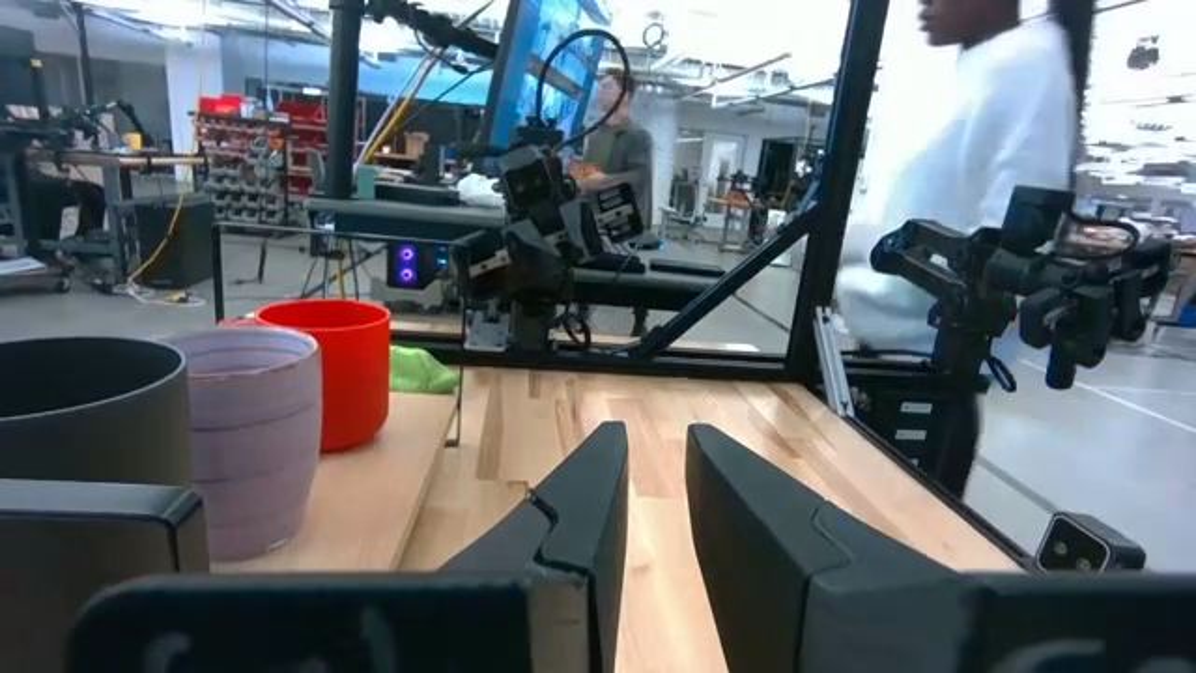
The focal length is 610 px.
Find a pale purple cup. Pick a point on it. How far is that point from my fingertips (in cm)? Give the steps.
Where the fingertips would meet: at (659, 449), depth ≈ 11.0 cm
Pale purple cup: at (251, 436), depth ≈ 28.4 cm
Ahead = object depth - fingertip depth = 28.4 - 11.0 = 17.4 cm
Right of the fingertips ≈ -17.6 cm
Down from the fingertips ≈ 2.5 cm
Total distance = √(ahead² + right² + down²) = √(17.4² + (-17.6)² + 2.5²) = 24.9 cm
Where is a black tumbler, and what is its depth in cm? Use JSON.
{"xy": [105, 371], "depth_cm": 20.5}
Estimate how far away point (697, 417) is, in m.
0.619
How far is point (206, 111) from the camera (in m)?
3.727
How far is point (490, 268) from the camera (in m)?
0.614
